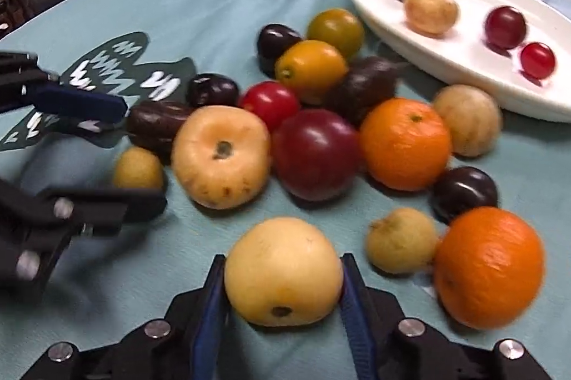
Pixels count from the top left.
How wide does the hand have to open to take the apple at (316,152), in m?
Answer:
The apple at (316,152): about 0.037 meters.
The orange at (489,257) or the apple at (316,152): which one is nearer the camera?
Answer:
The orange sits closer.
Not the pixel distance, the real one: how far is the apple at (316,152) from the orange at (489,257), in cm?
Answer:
Estimated: 7.7 centimeters.
